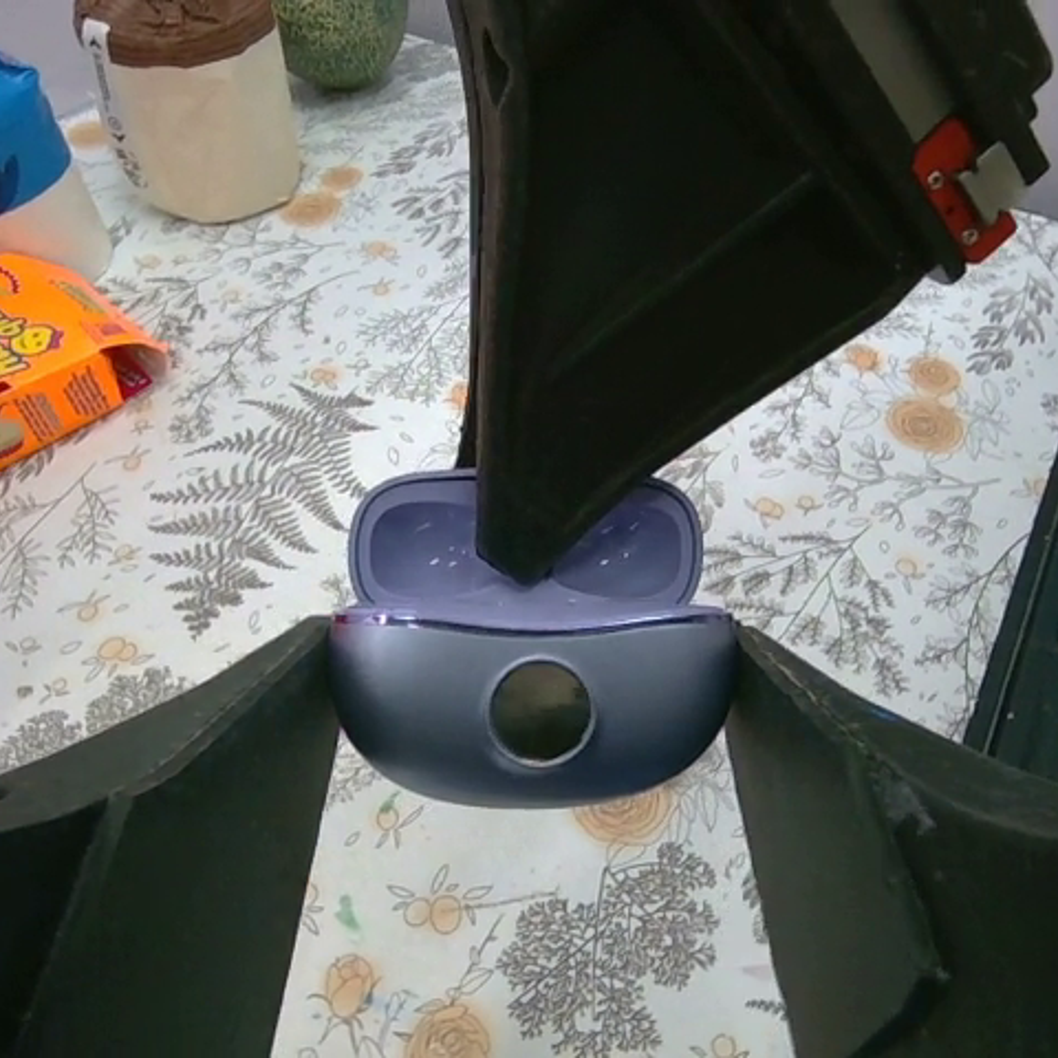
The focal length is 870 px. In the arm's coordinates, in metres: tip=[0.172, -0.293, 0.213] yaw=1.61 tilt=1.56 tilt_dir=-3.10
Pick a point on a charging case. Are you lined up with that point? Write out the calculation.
Charging case: at (569, 688)
Spot straight below the gripper: (532, 641)
Gap right in the picture ≈ 0.005 m
Gap up in the picture ≈ -0.019 m
Picture right, in the arm's axes = (cos(yaw), sin(yaw)) = (cos(1.61), sin(1.61)) = (-0.039, 0.999)
Picture up, in the arm's axes = (-sin(yaw), cos(yaw)) = (-0.999, -0.039)
Move = gap right · picture right + gap up · picture up = 0.005 · (-0.039, 0.999) + (-0.019) · (-0.999, -0.039) = (0.019, 0.006) m
New position = tip + move = (0.172, -0.293) + (0.019, 0.006) = (0.191, -0.287) m
Distance to move = √(0.019² + 0.006²) = 0.01992 m
Lined up (within 0.02 m)? 0.01992 < 0.02, so yes
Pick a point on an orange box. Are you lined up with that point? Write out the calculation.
Orange box: at (56, 358)
Spot straight below the gripper: (532, 641)
Gap right in the picture ≈ -0.235 m
Gap up in the picture ≈ 0.253 m
Picture right, in the arm's axes = (cos(yaw), sin(yaw)) = (cos(1.61), sin(1.61)) = (-0.039, 0.999)
Picture up, in the arm's axes = (-sin(yaw), cos(yaw)) = (-0.999, -0.039)
Move = gap right · picture right + gap up · picture up = -0.235 · (-0.039, 0.999) + 0.253 · (-0.999, -0.039) = (-0.244, -0.245) m
New position = tip + move = (0.172, -0.293) + (-0.244, -0.245) = (-0.072, -0.538) m
Distance to move = √((-0.244)² + (-0.245)²) = 0.346 m
Lined up (within 0.02 m)? 0.346 ≥ 0.02, so no
